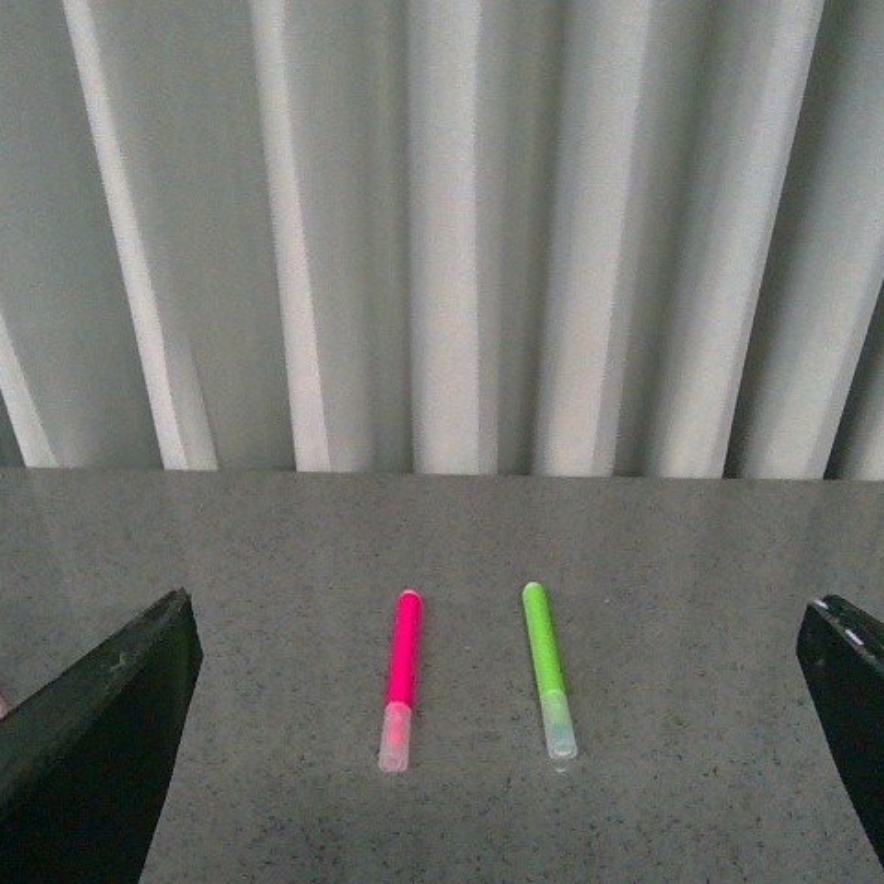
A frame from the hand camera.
To grasp the pink pen @ x=398, y=698, the jaws have to slide left.
The gripper's remaining advance to be level with the pink pen @ x=398, y=698 is 21.4 centimeters.
To point straight at the pink pen @ x=398, y=698, the robot's hand shifts in its camera picture down.
